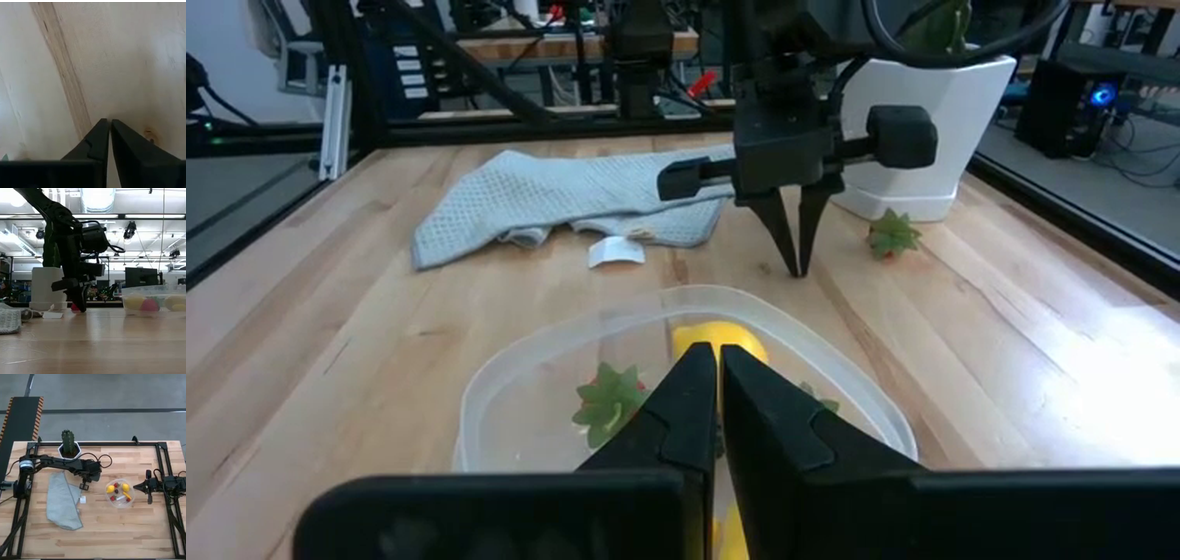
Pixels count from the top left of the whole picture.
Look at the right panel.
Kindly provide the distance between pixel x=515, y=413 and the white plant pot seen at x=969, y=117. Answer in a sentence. The white plant pot seen at x=969, y=117 lies at a distance from pixel x=515, y=413 of about 412 mm.
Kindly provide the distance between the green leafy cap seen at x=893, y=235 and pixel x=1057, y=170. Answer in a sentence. Pixel x=1057, y=170 lies at a distance from the green leafy cap seen at x=893, y=235 of about 3327 mm.
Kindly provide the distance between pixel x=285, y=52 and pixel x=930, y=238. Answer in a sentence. Pixel x=930, y=238 lies at a distance from pixel x=285, y=52 of about 3676 mm.
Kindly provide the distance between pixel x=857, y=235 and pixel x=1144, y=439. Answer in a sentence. Pixel x=1144, y=439 lies at a distance from pixel x=857, y=235 of about 239 mm.
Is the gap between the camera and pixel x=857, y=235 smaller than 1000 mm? Yes.
